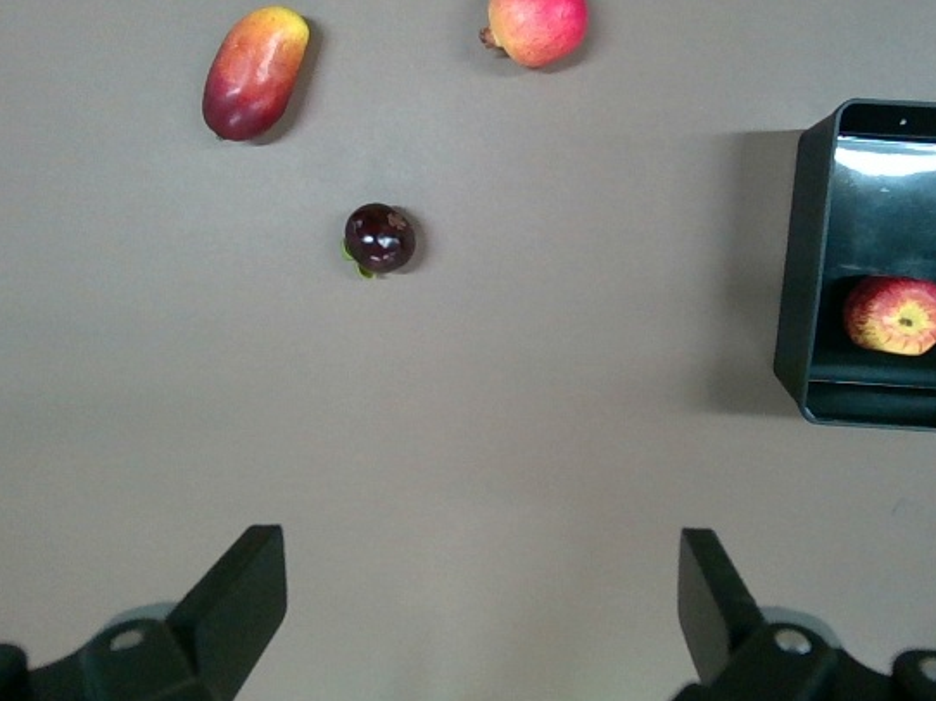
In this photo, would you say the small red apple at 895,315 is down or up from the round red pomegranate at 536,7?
down
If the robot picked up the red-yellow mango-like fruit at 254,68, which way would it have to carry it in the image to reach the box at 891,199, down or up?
down
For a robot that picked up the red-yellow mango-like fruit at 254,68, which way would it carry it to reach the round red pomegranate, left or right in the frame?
right
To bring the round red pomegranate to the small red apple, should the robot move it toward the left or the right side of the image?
right
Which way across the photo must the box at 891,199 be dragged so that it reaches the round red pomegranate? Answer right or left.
left
